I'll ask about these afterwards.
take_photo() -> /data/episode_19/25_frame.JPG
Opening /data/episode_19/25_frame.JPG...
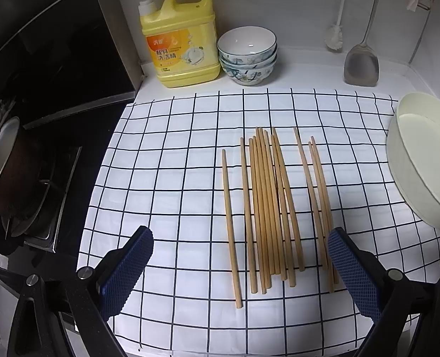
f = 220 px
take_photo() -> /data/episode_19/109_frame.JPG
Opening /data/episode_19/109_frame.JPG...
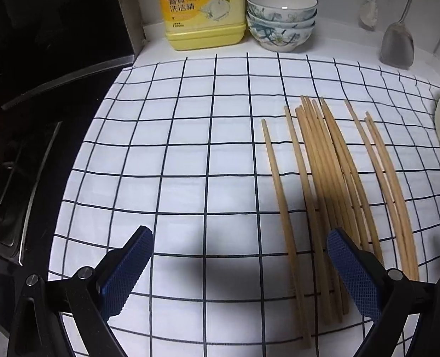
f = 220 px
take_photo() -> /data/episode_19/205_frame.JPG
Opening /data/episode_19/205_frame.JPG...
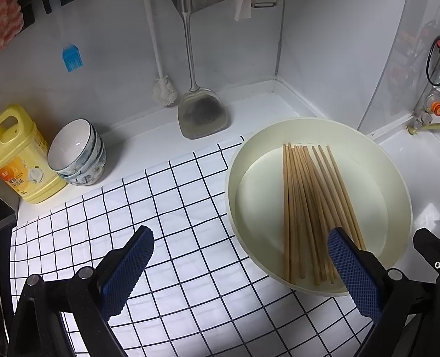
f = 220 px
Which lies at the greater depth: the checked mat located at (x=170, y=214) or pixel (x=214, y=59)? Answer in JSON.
{"result": "pixel (x=214, y=59)"}
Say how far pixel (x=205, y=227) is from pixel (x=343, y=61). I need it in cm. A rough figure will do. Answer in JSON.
{"result_cm": 37}
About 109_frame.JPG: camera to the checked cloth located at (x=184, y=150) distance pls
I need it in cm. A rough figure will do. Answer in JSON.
{"result_cm": 23}
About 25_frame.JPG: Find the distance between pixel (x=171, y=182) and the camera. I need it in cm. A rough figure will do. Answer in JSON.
{"result_cm": 33}
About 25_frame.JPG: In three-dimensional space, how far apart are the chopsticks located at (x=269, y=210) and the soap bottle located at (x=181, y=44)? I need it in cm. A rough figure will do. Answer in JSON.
{"result_cm": 33}
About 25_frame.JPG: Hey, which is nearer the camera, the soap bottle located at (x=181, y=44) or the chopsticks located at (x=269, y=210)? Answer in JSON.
{"result": "chopsticks"}
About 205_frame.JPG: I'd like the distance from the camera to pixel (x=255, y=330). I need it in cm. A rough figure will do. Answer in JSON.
{"result_cm": 24}
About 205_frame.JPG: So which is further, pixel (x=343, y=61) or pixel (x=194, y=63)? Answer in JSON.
{"result": "pixel (x=194, y=63)"}
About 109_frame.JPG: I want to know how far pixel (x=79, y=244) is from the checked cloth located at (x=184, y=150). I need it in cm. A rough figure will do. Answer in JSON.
{"result_cm": 15}
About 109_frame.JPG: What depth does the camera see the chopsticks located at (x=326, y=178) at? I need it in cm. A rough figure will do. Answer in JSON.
{"result_cm": 20}
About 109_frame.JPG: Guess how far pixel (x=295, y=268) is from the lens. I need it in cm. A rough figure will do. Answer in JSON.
{"result_cm": 16}
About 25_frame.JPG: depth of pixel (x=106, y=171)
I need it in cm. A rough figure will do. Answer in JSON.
{"result_cm": 34}
